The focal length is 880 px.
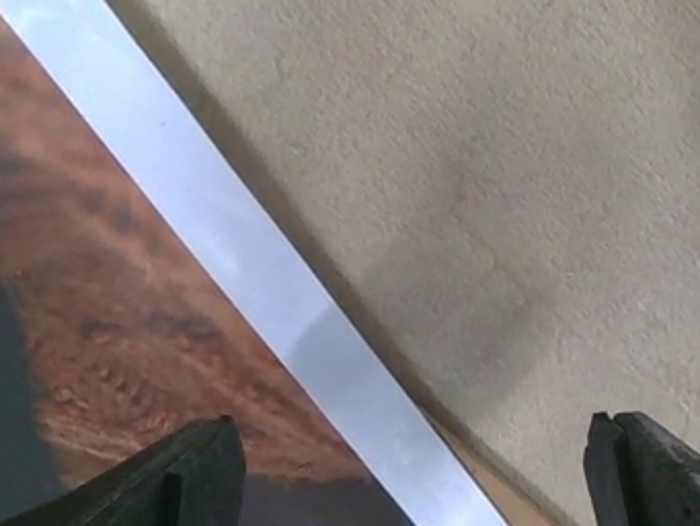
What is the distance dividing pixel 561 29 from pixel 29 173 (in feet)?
0.322

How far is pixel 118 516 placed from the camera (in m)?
0.099

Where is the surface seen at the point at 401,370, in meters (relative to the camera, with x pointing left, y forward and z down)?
(-0.011, 0.177, 0.022)

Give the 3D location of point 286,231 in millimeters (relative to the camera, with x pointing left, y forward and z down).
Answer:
(11, 169, -6)

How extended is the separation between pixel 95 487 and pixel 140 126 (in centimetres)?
7.3

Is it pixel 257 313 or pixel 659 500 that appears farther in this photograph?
pixel 257 313

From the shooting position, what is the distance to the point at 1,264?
17.5 centimetres

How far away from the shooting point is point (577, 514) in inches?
7.26

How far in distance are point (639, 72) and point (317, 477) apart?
4.04 inches

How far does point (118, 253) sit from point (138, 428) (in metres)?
0.038

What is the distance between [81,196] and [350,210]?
0.049 m

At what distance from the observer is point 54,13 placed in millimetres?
156

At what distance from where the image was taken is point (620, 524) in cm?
13.6

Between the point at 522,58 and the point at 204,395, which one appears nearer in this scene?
the point at 522,58

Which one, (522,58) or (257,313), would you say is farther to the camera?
(257,313)

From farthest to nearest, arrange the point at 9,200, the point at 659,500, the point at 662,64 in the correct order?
1. the point at 9,200
2. the point at 662,64
3. the point at 659,500

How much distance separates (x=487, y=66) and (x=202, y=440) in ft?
0.256

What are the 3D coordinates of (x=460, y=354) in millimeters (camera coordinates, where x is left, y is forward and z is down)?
(-22, 174, 18)

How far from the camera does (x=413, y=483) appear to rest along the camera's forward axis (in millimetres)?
183

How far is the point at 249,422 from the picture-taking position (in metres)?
0.182

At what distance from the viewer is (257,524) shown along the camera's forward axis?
19.1 centimetres

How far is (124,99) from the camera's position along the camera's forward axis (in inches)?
6.29

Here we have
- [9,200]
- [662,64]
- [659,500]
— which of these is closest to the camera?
[659,500]
